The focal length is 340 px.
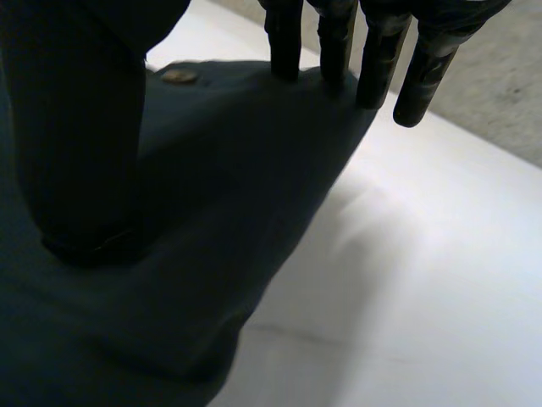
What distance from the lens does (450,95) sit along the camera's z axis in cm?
53.0

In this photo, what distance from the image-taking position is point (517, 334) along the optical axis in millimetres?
197

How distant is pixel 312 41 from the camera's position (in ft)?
2.172

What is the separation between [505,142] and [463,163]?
16.5 cm

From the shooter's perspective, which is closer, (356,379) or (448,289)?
(356,379)

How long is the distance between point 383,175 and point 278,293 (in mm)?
184

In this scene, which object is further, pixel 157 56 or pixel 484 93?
pixel 484 93

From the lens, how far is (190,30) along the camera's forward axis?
509mm

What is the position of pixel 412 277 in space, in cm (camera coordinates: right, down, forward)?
(9.1, 4.9, 21.1)

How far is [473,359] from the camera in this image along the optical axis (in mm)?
175

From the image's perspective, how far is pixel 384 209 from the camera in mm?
264

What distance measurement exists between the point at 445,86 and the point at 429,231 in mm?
378

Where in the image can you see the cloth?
(212,220)

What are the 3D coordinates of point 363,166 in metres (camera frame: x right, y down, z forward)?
(0.089, -0.032, 0.311)

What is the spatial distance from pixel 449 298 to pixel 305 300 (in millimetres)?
98

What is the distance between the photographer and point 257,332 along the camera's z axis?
0.501ft

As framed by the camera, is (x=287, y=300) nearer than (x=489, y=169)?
Yes

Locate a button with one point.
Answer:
(179,76)

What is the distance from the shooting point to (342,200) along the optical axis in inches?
10.13
